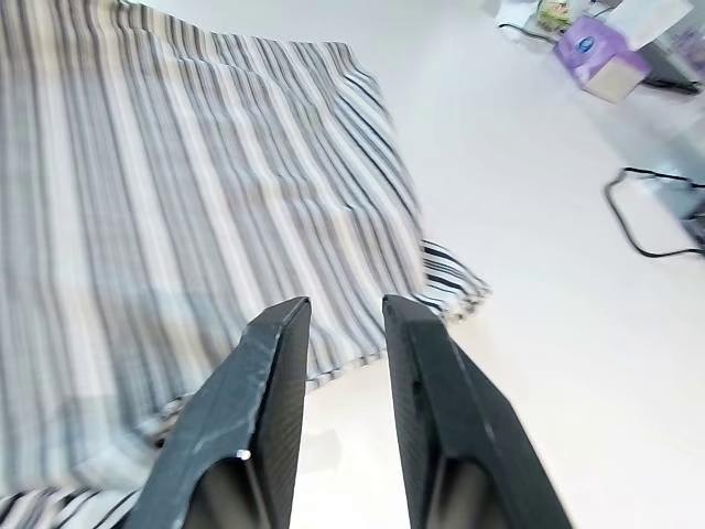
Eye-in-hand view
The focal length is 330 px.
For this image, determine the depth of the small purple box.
Maybe 519mm.
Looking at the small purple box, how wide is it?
Roughly 149mm.
